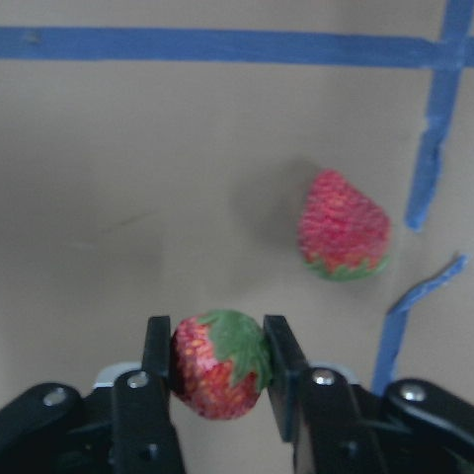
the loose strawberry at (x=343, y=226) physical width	2.9 cm
